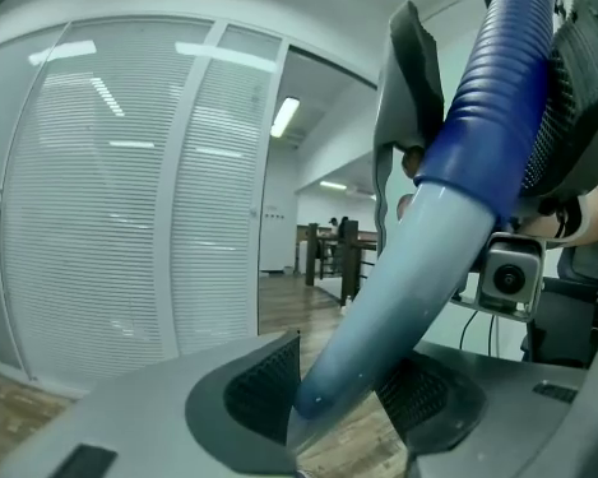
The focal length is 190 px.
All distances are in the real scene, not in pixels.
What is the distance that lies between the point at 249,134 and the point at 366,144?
200.0cm

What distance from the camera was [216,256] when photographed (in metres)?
1.037

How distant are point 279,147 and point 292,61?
2583mm

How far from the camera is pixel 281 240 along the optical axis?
16.970 feet

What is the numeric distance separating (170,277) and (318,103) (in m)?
3.944

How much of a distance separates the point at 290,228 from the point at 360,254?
2.924m

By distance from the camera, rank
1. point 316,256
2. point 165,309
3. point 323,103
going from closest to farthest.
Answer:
point 165,309 → point 323,103 → point 316,256

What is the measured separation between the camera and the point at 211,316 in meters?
1.035

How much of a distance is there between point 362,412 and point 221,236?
5.037 ft

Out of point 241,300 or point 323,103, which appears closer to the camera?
point 241,300

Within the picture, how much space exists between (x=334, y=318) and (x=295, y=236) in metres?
3.071

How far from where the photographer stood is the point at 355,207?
18.939ft

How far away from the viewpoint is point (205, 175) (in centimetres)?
99.4

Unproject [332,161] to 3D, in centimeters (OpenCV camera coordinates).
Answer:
(58.7, -145.2, 338.0)

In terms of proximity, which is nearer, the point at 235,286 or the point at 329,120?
the point at 235,286

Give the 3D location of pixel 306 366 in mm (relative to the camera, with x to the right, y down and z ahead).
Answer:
(35, 1110, 1508)

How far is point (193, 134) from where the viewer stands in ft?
3.110

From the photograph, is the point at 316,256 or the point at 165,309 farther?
the point at 316,256

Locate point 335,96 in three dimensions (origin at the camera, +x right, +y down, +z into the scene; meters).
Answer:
(0.617, -2.737, 3.119)

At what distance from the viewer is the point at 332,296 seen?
11.338 feet

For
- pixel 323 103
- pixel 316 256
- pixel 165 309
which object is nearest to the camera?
pixel 165 309

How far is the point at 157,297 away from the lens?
3.043 ft

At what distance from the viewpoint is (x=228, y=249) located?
3.475 ft
